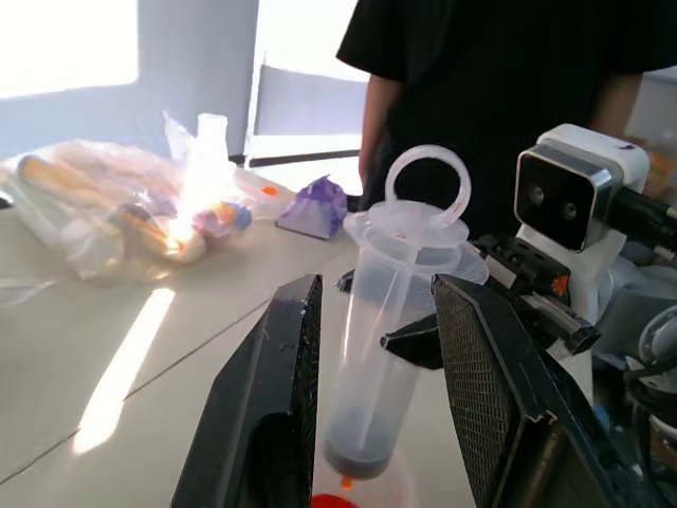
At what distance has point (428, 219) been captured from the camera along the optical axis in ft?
0.551

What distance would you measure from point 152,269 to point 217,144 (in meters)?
0.301

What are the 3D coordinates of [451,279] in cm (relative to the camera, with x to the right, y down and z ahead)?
(2.7, 0.6, 9.8)

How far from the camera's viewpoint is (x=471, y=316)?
7.8 centimetres

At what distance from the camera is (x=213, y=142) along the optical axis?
2.336ft

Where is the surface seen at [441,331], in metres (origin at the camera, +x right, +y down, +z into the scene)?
(0.028, 0.020, 0.108)

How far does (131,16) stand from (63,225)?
1.663 ft

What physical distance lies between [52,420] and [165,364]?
0.314 ft

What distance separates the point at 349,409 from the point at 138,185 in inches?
17.90

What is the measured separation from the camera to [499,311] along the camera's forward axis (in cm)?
7.7

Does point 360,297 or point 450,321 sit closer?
point 450,321

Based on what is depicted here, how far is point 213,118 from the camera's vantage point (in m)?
0.710

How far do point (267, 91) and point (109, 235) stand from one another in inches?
30.40

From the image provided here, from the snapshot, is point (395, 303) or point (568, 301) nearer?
point (395, 303)

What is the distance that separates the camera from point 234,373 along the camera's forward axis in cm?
6.7

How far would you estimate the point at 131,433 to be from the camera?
0.323 m

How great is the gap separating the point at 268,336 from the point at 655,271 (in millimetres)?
270

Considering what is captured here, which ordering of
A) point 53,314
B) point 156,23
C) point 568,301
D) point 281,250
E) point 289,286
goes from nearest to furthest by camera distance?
point 289,286 → point 568,301 → point 53,314 → point 281,250 → point 156,23

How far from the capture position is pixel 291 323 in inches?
2.94

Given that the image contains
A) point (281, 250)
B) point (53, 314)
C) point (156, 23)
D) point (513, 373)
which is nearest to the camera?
point (513, 373)

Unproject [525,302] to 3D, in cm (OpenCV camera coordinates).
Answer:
(8.5, 2.1, 18.6)

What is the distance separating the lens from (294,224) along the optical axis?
68.1 centimetres

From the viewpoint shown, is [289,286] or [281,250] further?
[281,250]
